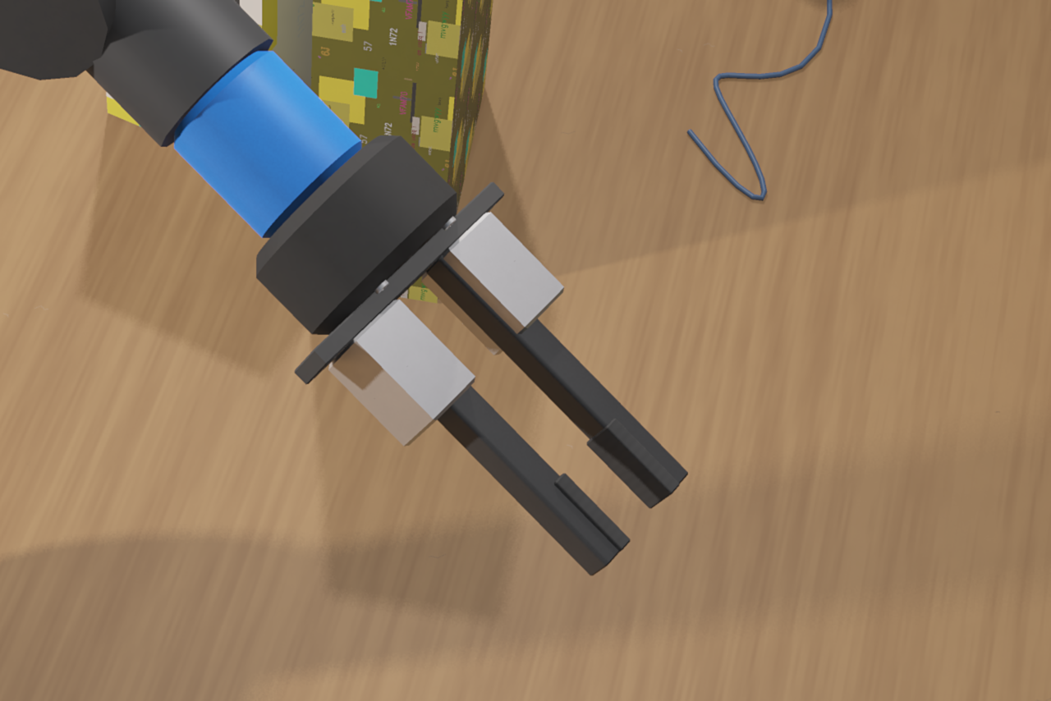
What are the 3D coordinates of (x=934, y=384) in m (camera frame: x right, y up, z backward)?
(0.199, -0.017, -1.253)

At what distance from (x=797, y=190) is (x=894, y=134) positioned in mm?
71

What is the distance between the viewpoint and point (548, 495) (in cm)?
78.5

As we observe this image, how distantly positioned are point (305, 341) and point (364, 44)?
17.2cm

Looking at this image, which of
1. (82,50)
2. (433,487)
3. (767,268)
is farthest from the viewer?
(767,268)

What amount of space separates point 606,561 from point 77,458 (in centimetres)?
46.1

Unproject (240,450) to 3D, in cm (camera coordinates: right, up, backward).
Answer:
(-13.2, -4.6, -119.5)

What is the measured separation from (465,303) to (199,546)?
1.273 ft

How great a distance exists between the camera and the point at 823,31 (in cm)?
140.1

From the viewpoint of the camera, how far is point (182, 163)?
1.305 metres

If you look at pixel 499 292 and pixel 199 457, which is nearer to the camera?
pixel 499 292

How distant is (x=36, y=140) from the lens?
51.46 inches

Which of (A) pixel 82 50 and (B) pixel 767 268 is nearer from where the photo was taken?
(A) pixel 82 50

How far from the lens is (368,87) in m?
1.152

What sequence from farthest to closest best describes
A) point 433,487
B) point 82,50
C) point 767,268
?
point 767,268 → point 433,487 → point 82,50

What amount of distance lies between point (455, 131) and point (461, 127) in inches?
1.37

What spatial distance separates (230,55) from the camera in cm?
77.6

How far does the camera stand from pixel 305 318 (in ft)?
2.580

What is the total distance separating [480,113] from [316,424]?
0.730ft

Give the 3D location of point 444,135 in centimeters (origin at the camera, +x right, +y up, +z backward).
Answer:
(-3.7, 9.7, -116.9)

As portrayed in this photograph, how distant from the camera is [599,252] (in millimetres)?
1290

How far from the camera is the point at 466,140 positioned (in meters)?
1.283
